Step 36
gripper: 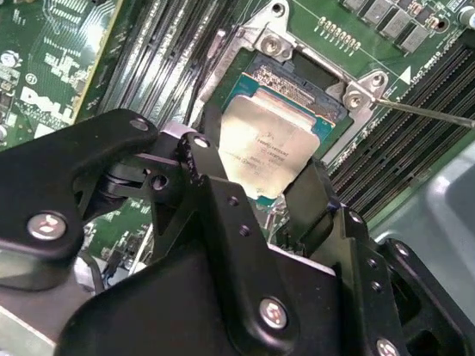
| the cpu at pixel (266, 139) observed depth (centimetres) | 14.2 |
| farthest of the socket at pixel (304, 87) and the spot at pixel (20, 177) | socket at pixel (304, 87) |
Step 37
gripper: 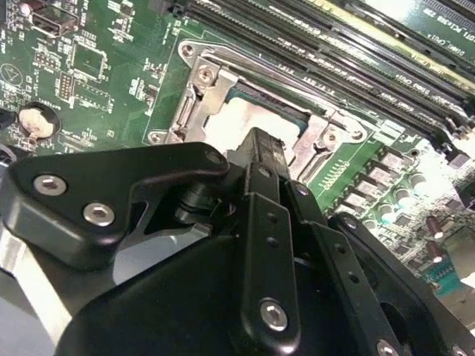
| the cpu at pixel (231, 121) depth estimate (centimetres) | 17.4 |
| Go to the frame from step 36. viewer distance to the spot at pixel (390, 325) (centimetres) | 7.6 |
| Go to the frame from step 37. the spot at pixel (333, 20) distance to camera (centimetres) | 14.2 |
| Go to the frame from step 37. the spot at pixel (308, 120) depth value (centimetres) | 16.9 |
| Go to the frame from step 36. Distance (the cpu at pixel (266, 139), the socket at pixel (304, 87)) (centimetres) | 3.4 |
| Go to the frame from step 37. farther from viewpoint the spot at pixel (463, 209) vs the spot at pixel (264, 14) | spot at pixel (463, 209) |
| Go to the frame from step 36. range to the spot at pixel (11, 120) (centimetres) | 17.5 |
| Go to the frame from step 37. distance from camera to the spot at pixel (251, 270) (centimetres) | 7.1 |
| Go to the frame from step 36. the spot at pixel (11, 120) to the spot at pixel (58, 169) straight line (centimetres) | 13.3 |
